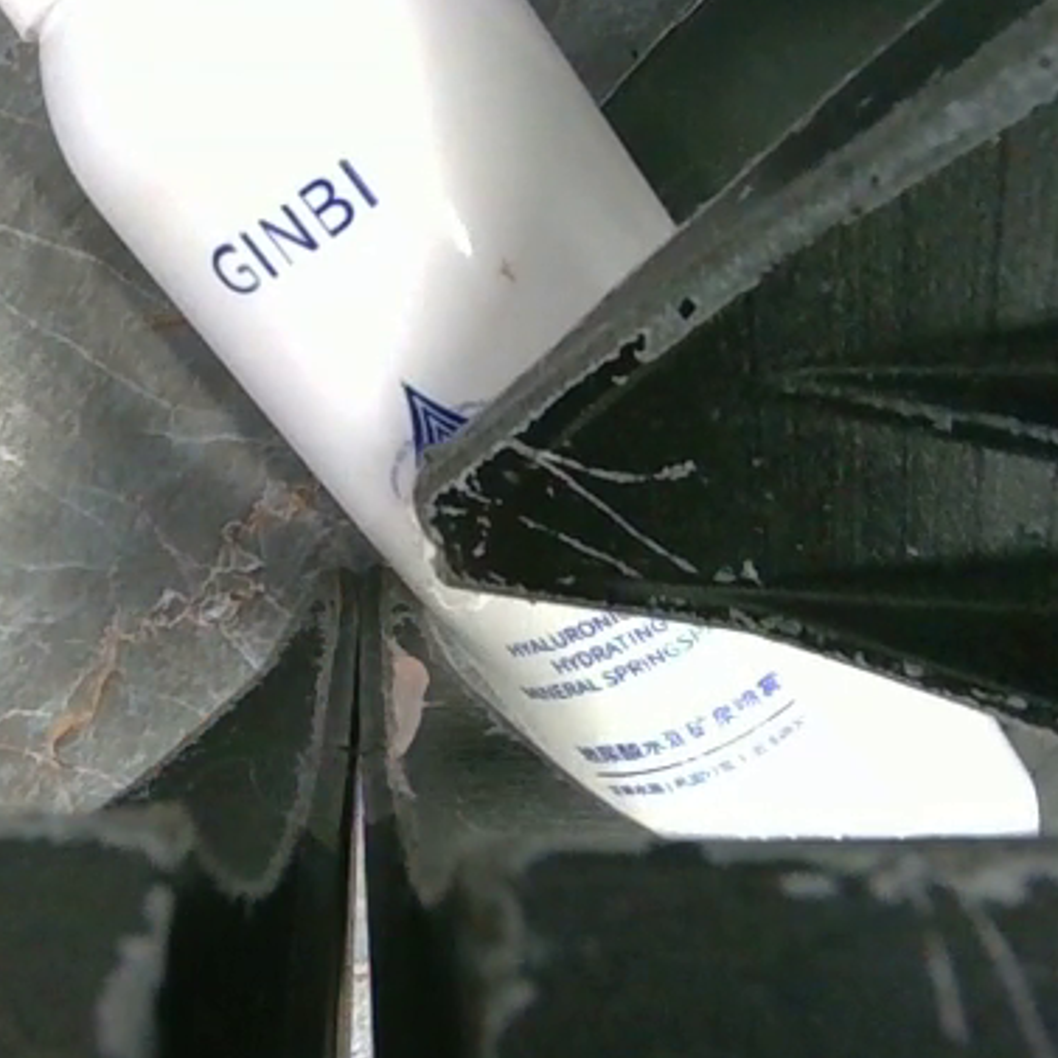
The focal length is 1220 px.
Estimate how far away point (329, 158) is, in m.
0.103
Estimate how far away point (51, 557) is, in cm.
14.5
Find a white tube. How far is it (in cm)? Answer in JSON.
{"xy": [369, 189], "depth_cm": 10.4}
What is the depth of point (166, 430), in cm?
14.4
